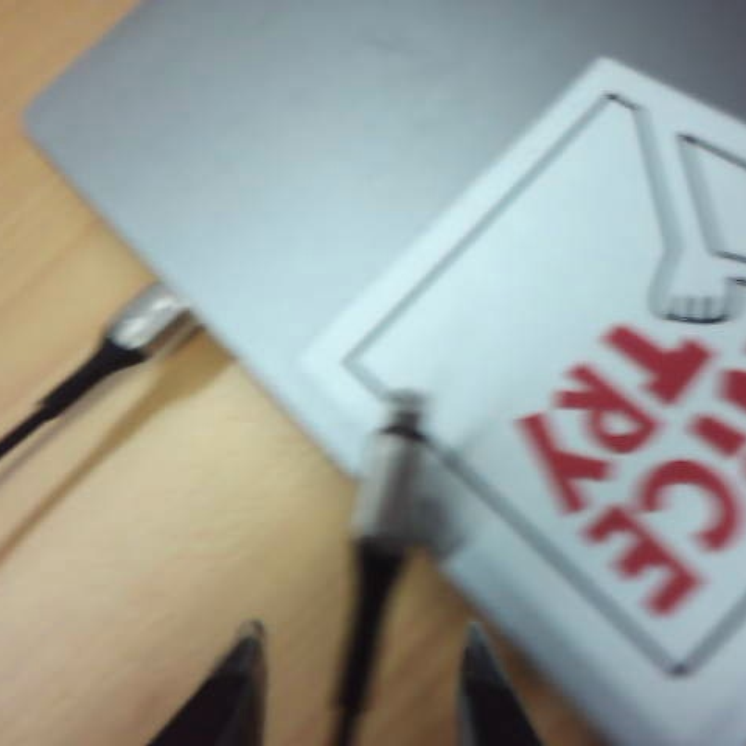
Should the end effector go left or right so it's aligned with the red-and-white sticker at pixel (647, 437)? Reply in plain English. For alignment with the red-and-white sticker at pixel (647, 437), the direction of travel is right.
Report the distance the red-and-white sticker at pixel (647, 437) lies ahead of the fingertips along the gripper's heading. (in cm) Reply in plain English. The red-and-white sticker at pixel (647, 437) lies ahead of the gripper tips, along the gripper axis, by 2.9 cm.
